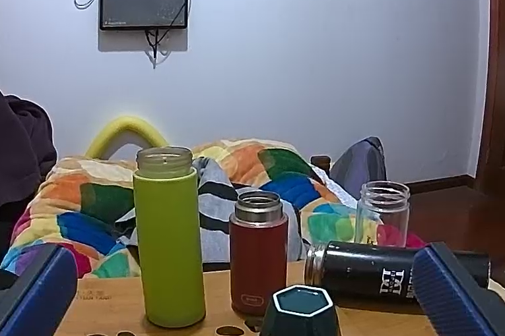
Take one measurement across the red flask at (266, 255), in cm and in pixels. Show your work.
Physical size ~ 5.9 cm
Edges: (230, 255), (287, 255)
Size in the image = 287 - 230 = 57 px
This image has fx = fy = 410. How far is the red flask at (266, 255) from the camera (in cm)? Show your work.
Distance = focal length * physical size / size in the image = 410 * 5.9 / 57 = 42.4 cm
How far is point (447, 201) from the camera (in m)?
2.34
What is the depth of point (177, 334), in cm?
36.8
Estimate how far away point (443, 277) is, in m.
0.09
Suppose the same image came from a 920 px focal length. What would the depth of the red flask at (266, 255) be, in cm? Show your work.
Distance = focal length * physical size / size in the image = 920 * 5.9 / 57 = 95.2 cm
